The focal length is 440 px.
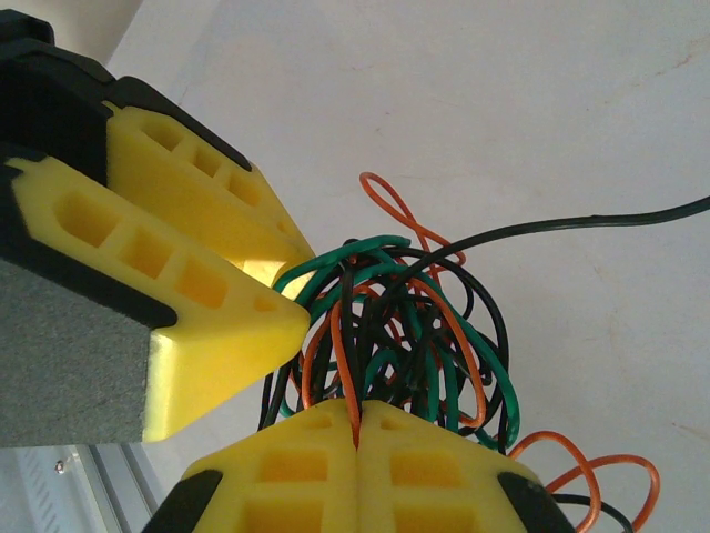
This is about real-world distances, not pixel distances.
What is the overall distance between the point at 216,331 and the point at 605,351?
6.14 inches

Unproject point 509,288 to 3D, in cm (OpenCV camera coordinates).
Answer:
(7.1, 1.0, 19.7)

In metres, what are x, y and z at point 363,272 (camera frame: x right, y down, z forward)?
(0.003, 0.002, 0.112)

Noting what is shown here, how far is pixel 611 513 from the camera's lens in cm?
15.4

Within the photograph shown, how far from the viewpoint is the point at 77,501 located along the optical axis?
32.7 cm

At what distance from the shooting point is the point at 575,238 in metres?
0.187

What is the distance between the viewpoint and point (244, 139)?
1.092 ft

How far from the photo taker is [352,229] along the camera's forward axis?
0.254m

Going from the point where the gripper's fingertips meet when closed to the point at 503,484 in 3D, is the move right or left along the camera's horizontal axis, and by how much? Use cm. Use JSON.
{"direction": "right", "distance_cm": 2.0}

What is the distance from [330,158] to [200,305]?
21.3cm

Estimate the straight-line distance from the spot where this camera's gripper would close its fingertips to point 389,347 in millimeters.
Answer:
20

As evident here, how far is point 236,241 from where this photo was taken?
114 mm

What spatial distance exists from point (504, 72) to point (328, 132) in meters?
0.112

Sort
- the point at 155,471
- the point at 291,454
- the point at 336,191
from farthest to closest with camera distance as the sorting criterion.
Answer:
the point at 155,471
the point at 336,191
the point at 291,454

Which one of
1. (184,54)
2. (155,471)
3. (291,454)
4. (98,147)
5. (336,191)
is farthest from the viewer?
(184,54)

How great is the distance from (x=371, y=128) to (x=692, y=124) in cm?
15.9

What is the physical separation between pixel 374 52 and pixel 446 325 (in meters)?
0.230

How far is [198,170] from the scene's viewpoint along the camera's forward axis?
0.359 ft

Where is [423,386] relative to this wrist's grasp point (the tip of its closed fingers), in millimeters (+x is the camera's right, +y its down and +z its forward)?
(16, -5, 11)

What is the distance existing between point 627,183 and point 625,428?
9.8 cm

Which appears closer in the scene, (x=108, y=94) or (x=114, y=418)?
(x=114, y=418)

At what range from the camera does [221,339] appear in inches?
3.09

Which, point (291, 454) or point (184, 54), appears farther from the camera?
point (184, 54)

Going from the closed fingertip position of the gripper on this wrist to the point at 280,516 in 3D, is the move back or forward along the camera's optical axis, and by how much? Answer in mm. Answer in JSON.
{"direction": "back", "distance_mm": 34}

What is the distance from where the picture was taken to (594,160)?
7.55 inches

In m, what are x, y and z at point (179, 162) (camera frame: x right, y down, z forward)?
(-0.043, -0.025, 0.107)

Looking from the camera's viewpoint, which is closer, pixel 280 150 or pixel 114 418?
pixel 114 418
